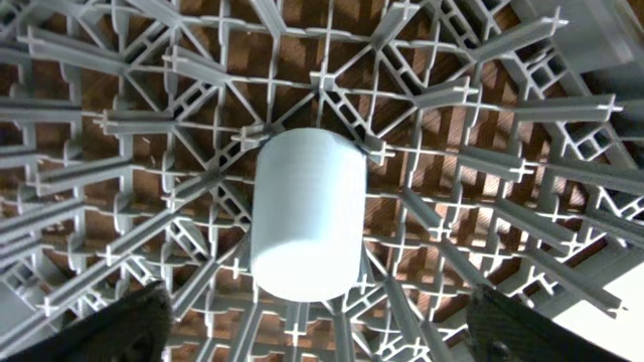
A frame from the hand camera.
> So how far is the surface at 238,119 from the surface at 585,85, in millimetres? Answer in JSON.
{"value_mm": 265}
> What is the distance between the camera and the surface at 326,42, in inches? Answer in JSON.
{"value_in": 9.2}
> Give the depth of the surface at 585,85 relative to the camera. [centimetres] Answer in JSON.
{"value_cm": 24.4}
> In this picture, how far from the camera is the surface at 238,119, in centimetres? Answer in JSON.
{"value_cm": 25.6}
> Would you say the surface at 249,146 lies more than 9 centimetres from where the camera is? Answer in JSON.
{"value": true}
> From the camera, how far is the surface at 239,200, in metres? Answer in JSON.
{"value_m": 0.259}
